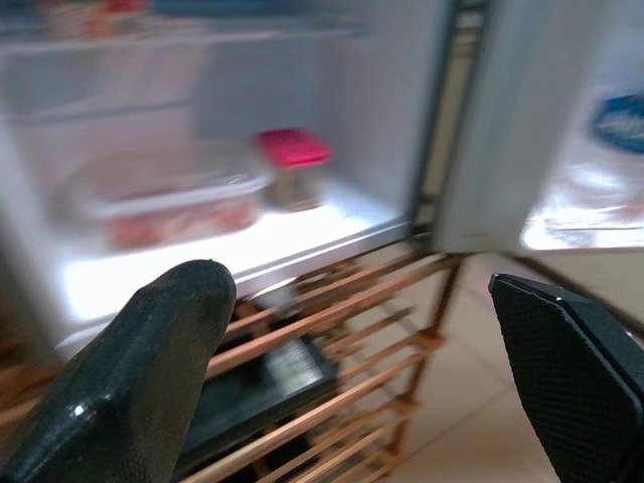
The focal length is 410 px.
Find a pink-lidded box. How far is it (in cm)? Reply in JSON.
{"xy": [298, 155], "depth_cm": 45.7}
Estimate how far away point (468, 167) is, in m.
0.410
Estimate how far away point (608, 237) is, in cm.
39.3
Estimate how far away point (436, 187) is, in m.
0.437
